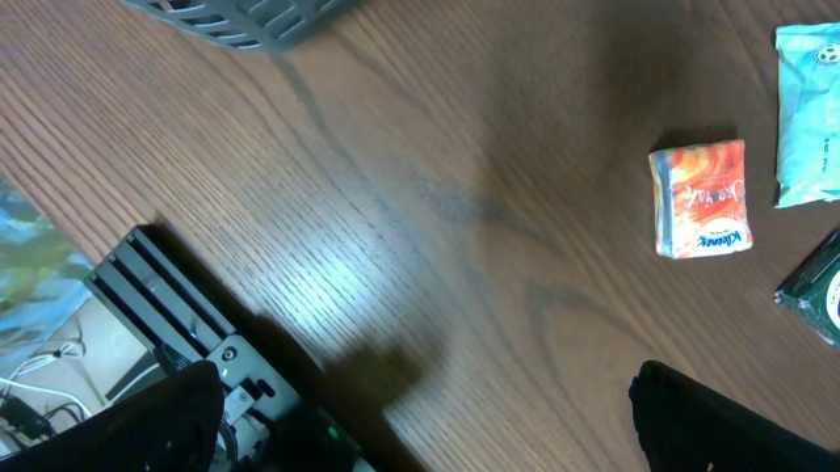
Question: Please estimate how far the orange tissue pack at (698, 172) lies ahead of the gripper tips along its pointing axis. Give it in metres.
Answer: 0.190 m

Question: Relative to the gripper, how far over to the left or right is the dark green packet at (809, 289)? Give it in metres.
Answer: right 0.263 m

Question: Does the orange tissue pack at (698, 172) appear on the left or right relative to the tool tip?
Answer: right

Question: How far in the gripper's pointing direction does the dark green packet at (809, 289) lie beyond the fingertips? Give it in metres.
Answer: 0.172 m

